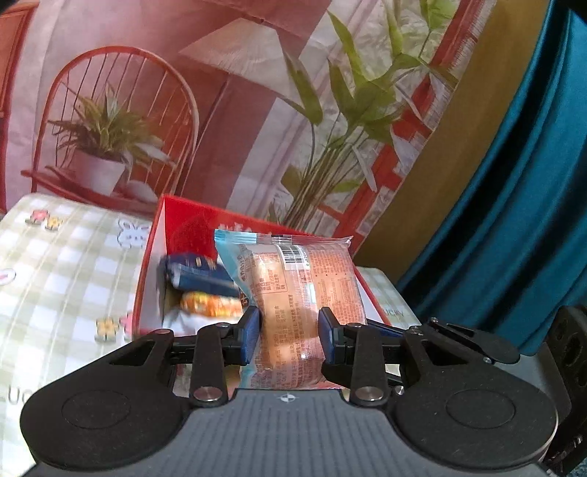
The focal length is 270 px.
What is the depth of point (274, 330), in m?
0.149
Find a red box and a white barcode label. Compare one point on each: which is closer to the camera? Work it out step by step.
Red box: at (184, 226), depth ≈ 38.5 cm
White barcode label: at (294, 255), depth ≈ 17.1 cm
Comparison: 17.1 < 38.5
Closer to the camera: white barcode label
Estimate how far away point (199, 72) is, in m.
0.448
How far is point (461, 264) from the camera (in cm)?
75.7
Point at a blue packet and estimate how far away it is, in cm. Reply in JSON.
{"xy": [190, 272], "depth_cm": 29.1}
